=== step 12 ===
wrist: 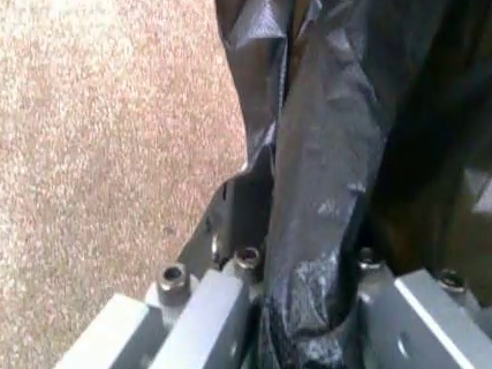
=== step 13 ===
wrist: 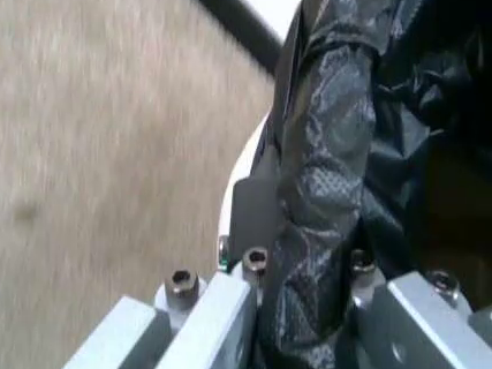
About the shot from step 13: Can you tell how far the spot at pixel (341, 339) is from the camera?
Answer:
9.0 centimeters
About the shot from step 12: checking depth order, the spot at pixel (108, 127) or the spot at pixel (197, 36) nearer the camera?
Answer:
the spot at pixel (108, 127)
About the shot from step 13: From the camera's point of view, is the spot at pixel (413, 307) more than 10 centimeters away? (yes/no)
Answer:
no
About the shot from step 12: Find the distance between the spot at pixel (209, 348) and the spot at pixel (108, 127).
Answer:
26.5 centimeters
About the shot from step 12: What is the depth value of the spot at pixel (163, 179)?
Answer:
31.7 centimeters
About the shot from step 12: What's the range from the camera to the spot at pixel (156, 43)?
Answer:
34.1 centimeters
